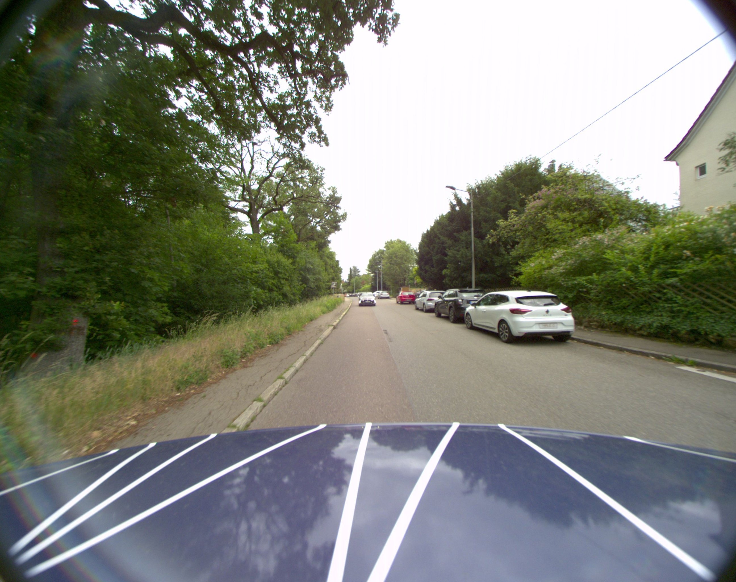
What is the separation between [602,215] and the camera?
10.9 meters

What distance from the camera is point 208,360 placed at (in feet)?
16.4

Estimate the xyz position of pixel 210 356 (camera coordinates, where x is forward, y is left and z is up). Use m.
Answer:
(5.00, 3.08, -1.21)

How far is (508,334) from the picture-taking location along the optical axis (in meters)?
6.92

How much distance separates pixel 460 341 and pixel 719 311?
17.4 ft

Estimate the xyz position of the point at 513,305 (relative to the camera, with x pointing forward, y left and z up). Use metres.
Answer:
(7.00, -3.91, -0.32)

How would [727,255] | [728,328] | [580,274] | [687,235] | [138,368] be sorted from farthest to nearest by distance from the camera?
[580,274], [687,235], [727,255], [728,328], [138,368]

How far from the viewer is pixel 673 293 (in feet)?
20.1

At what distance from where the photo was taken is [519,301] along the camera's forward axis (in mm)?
6900

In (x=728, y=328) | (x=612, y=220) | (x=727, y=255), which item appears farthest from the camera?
(x=612, y=220)

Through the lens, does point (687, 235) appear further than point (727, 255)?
Yes

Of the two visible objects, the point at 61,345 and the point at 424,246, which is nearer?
the point at 61,345

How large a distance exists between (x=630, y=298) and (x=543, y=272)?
317cm

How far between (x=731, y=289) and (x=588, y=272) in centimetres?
362

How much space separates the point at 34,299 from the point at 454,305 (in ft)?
39.1

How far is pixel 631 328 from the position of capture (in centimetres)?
686

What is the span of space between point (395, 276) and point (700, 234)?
43464 mm

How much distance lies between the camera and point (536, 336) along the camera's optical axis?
255 inches

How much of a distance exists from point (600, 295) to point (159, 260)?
13760 millimetres

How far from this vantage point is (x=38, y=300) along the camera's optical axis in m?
5.09

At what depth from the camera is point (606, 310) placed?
7.84m

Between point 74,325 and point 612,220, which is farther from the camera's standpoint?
point 612,220

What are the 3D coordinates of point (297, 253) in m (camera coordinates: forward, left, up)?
(17.38, 4.85, 2.74)
